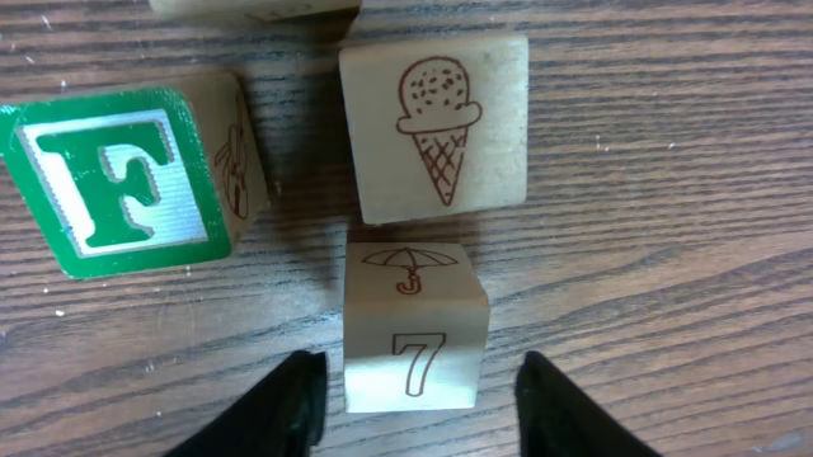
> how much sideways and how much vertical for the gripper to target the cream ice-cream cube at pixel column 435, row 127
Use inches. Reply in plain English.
Needs 0.2 inches to the right and 2.3 inches up to point at the cream ice-cream cube at pixel column 435, row 127.
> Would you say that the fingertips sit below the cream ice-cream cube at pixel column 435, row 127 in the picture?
Yes.
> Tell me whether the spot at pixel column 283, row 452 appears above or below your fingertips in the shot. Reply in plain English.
In the shot, the spot at pixel column 283, row 452 is below the fingertips.
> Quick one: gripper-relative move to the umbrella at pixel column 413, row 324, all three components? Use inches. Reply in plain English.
0.1 inches to the right, 0.7 inches up and 0.1 inches back to reach the umbrella at pixel column 413, row 324.
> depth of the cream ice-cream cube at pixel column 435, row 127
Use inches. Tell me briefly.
2.7 inches.
